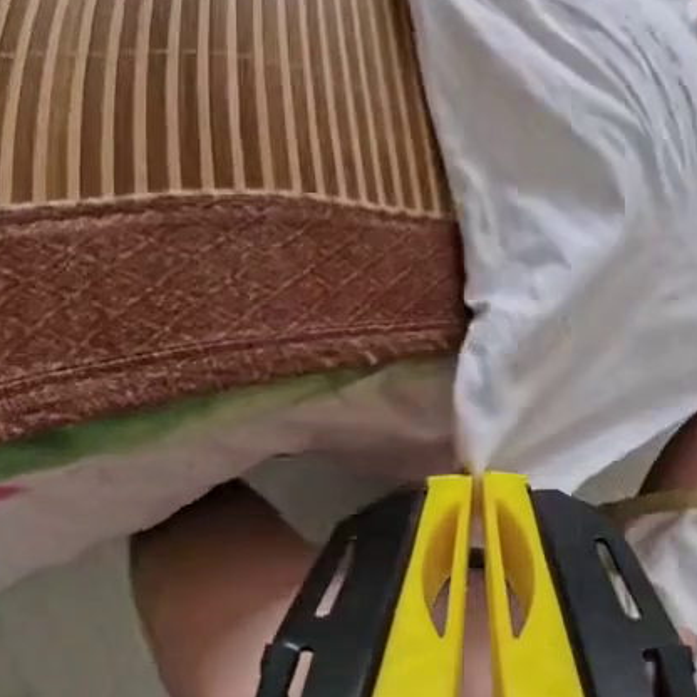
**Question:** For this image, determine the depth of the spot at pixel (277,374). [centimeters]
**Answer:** Approximately 16.5 cm

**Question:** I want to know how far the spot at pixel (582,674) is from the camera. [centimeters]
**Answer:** Approximately 5.5 cm

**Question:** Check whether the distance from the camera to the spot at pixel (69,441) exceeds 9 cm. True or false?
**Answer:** True

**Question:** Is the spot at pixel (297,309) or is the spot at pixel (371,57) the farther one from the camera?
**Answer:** The spot at pixel (371,57)

